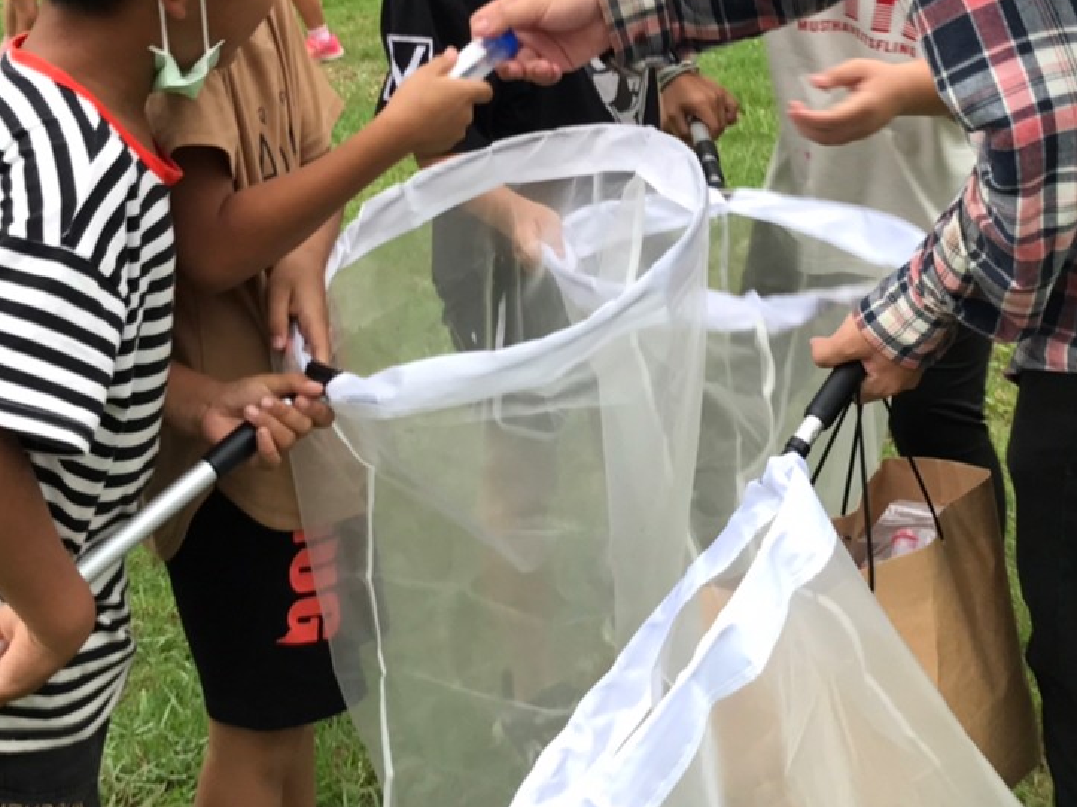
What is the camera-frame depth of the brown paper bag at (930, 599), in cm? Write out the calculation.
Edge pixels: (868, 476), (1039, 765)
Actual span across the view ≈ 35.2 cm
Apparent span = sqrt((1039 - 868)^2 + (765 - 476)^2) = 336 px
Focal length ≈ 1690 px
Distance = focal length * actual span / apparent span = 1690 * 35.2 / 336 = 177.0 cm
